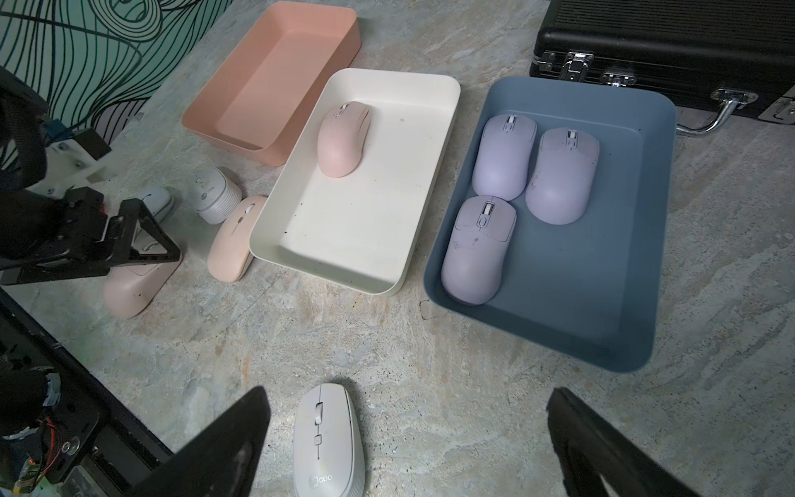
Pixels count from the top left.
In image coordinates, is the end effector's position right of the blue tray at pixel column 581, row 280? Answer in JSON. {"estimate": false}
In terms of horizontal position, is the gripper to the right of the rose-pink mouse at pixel column 342, row 140? Answer in JSON. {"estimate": true}
Does 20 inches of forward motion undershoot the black case at pixel column 667, row 42, in terms of where the gripper's fingertips end up? Answer in JSON. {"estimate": false}
